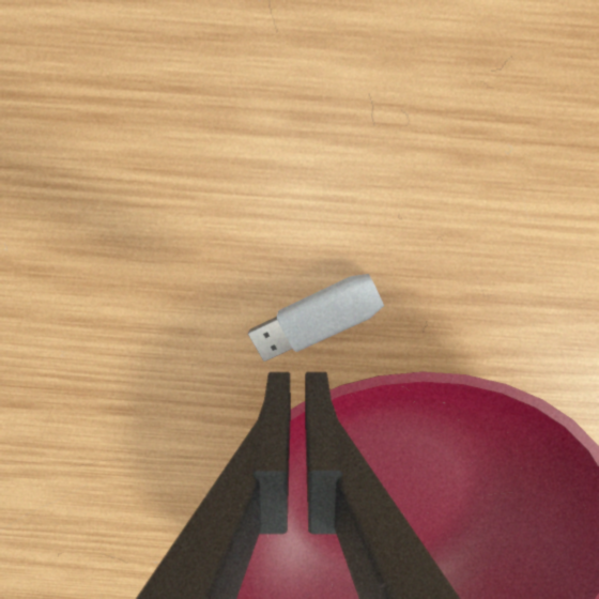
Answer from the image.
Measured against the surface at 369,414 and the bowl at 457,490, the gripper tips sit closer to the surface at 369,414.
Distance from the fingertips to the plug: 3.5 centimeters.
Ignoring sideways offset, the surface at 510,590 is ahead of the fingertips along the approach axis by 2.1 centimeters.
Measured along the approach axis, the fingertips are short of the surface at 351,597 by 2.8 centimeters.
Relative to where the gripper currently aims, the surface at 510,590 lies 8.2 centimeters right and 9.9 centimeters down.
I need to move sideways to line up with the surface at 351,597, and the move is 2.2 centimeters right.
